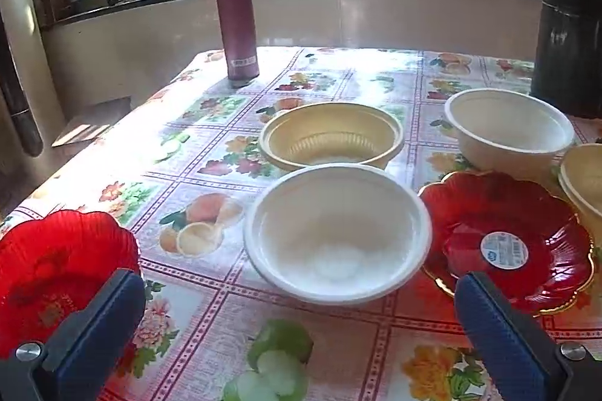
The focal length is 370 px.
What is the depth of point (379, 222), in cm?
29.2
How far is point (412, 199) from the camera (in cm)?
27.0
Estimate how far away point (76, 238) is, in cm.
29.2
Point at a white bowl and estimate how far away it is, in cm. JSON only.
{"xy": [337, 232], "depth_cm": 31.3}
